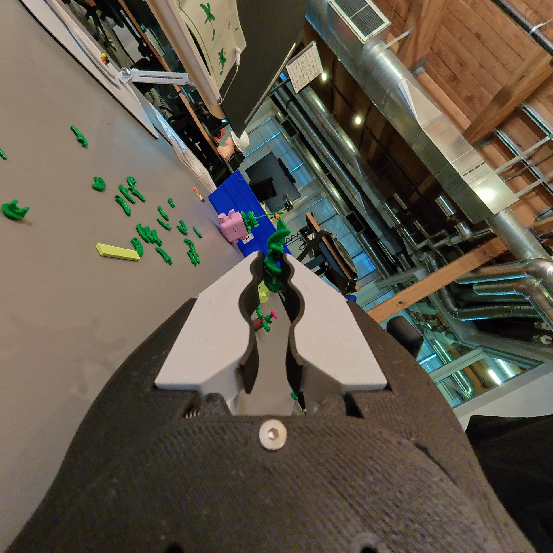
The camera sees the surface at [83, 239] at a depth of fourteen centimetres.
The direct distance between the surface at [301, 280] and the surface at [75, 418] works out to ten centimetres.
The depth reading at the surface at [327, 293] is ten centimetres.
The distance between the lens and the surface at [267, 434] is five centimetres.
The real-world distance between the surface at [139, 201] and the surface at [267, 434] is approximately twenty-six centimetres.
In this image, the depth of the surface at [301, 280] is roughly eleven centimetres.
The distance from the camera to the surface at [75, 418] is nine centimetres.
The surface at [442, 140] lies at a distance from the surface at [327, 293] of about three hundred sixteen centimetres.
